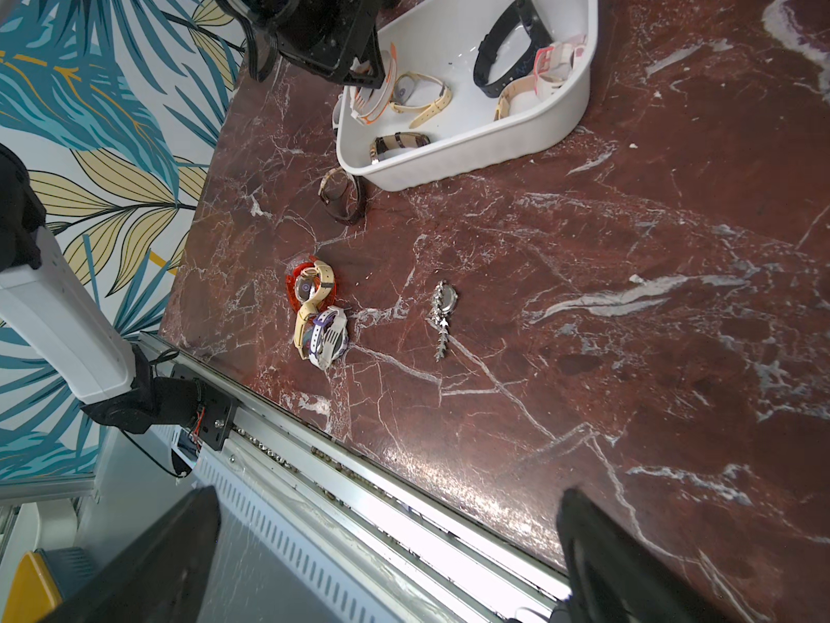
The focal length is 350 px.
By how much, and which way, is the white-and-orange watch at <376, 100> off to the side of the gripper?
0.8 centimeters left
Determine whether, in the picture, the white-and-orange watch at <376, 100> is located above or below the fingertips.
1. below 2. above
2
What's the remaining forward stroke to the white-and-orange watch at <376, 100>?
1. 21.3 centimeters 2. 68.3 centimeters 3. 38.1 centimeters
3
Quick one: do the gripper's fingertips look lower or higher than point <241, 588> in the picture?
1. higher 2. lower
1
